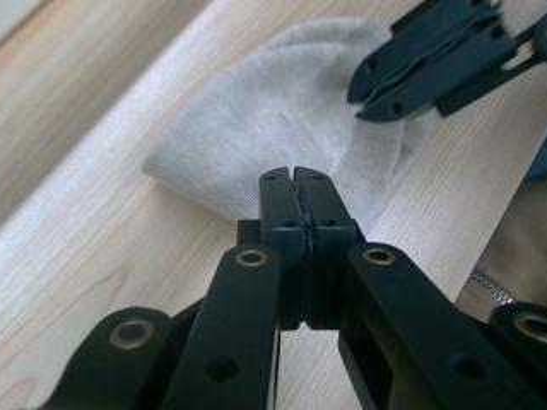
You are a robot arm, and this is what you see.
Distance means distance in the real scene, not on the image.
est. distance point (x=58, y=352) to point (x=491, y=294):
19.6 cm
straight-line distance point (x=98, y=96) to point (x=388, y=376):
13.7 cm
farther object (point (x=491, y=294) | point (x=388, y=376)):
point (x=491, y=294)
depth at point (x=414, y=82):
9.4 cm
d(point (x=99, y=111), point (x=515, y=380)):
14.7 cm
